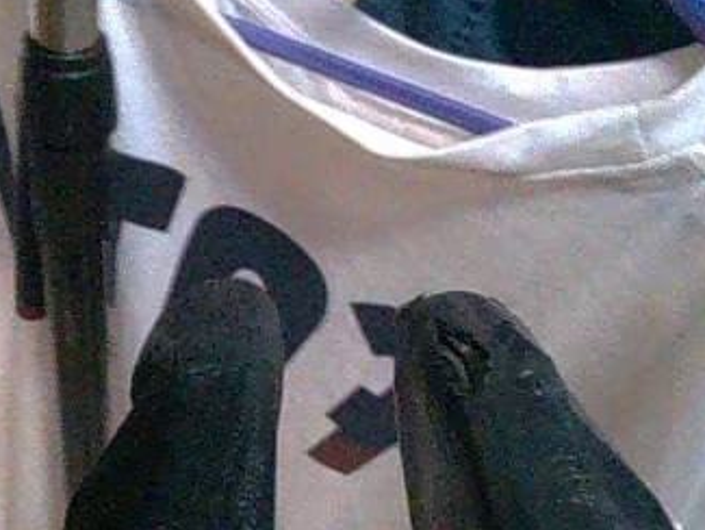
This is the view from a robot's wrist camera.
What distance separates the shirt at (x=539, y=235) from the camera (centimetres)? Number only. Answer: 31.1
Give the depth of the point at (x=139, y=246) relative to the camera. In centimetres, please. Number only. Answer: 35.3
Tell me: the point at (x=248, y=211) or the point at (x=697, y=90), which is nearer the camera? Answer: point at (x=697, y=90)
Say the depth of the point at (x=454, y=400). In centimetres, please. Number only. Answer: 7.7
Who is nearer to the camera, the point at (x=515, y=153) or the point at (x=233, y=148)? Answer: point at (x=515, y=153)
